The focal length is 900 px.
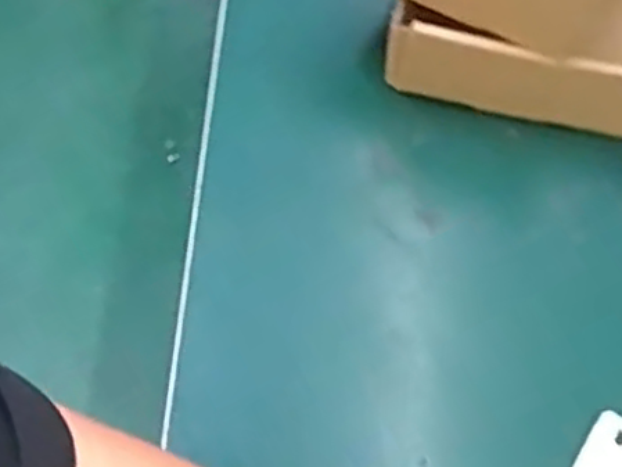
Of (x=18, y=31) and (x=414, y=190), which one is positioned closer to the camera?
(x=414, y=190)

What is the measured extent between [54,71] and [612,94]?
1.072 m

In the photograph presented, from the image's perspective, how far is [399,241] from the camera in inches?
19.19

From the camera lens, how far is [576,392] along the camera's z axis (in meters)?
0.452

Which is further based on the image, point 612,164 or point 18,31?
point 18,31

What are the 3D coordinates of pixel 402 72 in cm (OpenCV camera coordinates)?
(4.8, -8.6, 50.0)

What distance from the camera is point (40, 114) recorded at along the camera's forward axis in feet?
4.394

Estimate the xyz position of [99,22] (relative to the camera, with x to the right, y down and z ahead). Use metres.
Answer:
(-0.336, -0.334, 1.412)

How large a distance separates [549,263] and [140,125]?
0.947m

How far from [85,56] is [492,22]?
1.044m

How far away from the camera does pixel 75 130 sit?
4.352 feet

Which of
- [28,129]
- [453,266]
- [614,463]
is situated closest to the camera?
[614,463]

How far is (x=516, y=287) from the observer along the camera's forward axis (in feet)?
1.564

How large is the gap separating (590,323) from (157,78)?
3.319ft

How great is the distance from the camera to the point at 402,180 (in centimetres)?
49.5

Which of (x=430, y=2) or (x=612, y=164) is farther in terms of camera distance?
(x=612, y=164)

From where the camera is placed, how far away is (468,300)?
1.565 feet

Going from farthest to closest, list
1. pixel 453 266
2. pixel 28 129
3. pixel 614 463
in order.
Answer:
pixel 28 129 > pixel 453 266 > pixel 614 463

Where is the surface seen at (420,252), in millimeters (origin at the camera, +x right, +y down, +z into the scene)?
(57, 11, 486)

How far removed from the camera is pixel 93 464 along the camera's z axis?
1.094ft

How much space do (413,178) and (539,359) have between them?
0.375 feet

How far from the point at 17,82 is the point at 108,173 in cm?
22.5

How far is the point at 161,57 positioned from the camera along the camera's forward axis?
4.516ft
